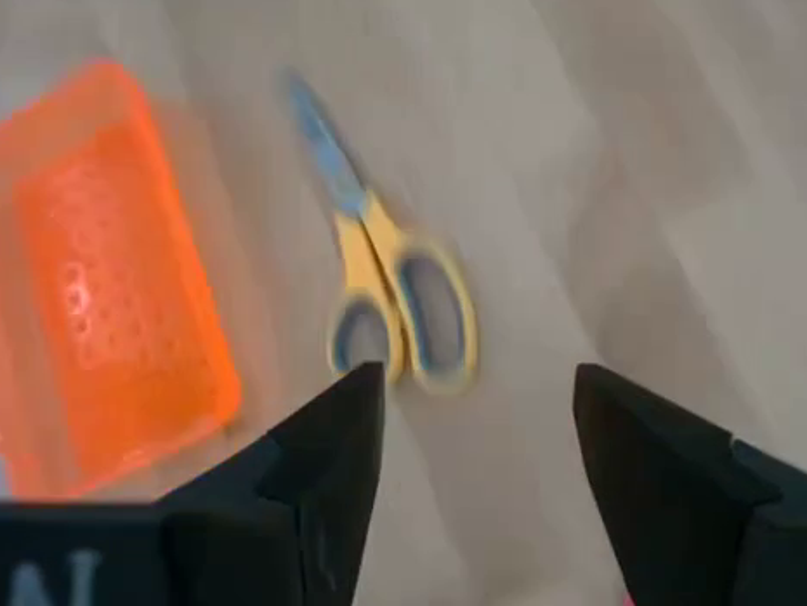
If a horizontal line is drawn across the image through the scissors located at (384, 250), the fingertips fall below it.
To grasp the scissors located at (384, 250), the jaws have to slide left.
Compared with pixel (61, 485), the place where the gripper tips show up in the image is higher.
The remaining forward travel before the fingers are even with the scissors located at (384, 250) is 170 mm.
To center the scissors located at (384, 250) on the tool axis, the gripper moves 30 mm to the left and 21 mm down.
